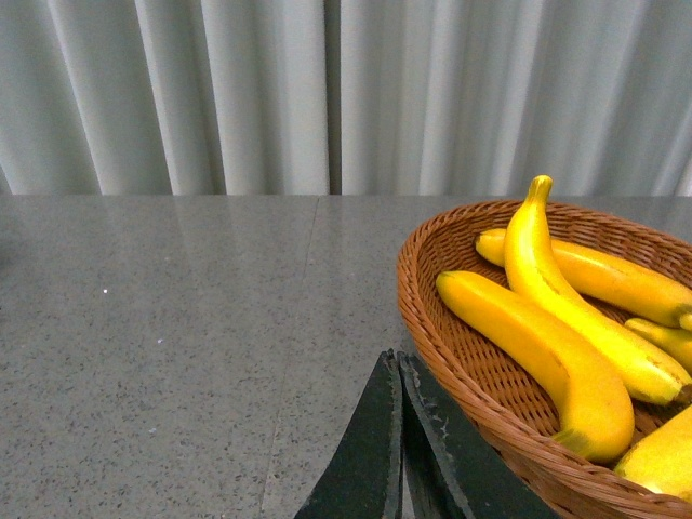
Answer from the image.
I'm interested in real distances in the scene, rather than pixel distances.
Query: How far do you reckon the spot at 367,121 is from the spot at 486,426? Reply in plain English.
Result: From the spot at 367,121 to the spot at 486,426 it is 49.5 centimeters.
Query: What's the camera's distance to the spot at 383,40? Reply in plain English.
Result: From where the picture was taken, the spot at 383,40 is about 56.4 centimeters away.
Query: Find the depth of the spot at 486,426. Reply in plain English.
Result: The spot at 486,426 has a depth from the camera of 20.4 centimeters.
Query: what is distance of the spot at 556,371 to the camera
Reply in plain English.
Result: Relative to the camera, the spot at 556,371 sits at a depth of 26.2 centimeters.
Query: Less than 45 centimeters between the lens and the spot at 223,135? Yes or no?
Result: no
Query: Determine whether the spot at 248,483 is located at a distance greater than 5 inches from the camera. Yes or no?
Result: yes
